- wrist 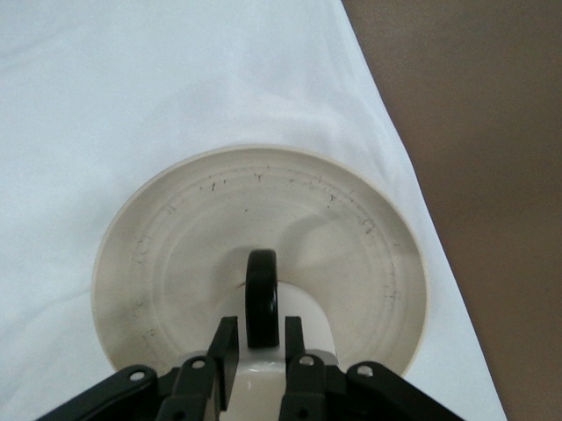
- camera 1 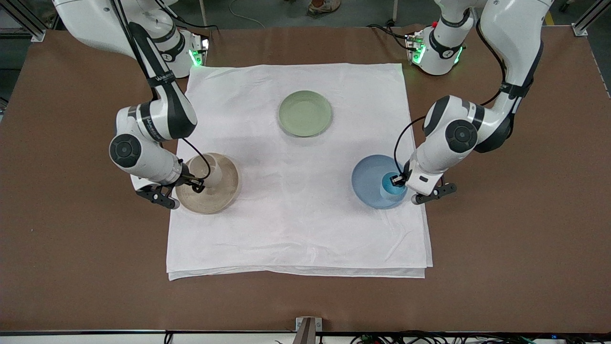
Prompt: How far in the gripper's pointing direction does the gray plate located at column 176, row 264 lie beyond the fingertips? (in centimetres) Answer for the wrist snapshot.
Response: 8.2 centimetres

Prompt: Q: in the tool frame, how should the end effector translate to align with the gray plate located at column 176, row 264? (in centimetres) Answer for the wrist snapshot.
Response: left by 6.5 centimetres / up by 1.3 centimetres

